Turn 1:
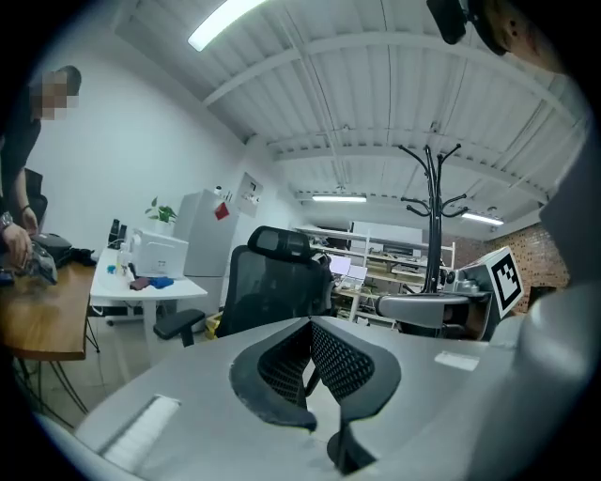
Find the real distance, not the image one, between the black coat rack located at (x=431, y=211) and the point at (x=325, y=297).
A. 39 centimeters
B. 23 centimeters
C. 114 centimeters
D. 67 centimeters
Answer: D
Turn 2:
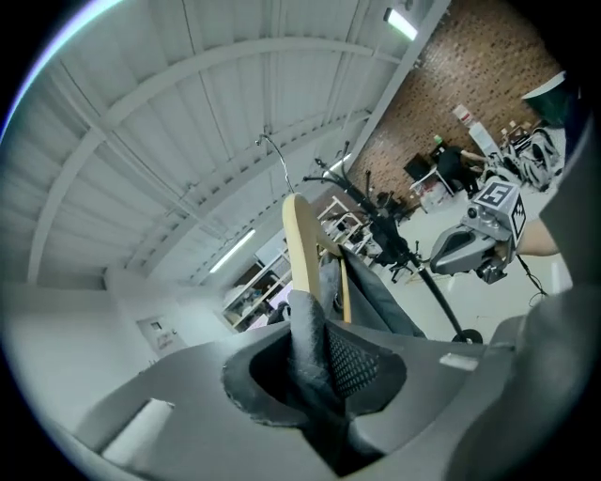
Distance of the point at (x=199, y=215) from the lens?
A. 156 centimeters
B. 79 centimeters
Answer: A
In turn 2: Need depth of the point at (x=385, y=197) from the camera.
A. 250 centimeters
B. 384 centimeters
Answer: B
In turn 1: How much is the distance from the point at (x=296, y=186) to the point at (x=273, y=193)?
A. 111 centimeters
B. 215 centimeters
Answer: A
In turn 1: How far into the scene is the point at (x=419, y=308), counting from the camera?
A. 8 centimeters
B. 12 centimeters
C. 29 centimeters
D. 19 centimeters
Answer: B
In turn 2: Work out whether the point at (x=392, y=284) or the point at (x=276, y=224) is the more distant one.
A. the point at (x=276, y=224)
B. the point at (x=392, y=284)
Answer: A
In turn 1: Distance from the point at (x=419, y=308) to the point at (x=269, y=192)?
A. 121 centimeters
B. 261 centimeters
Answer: B
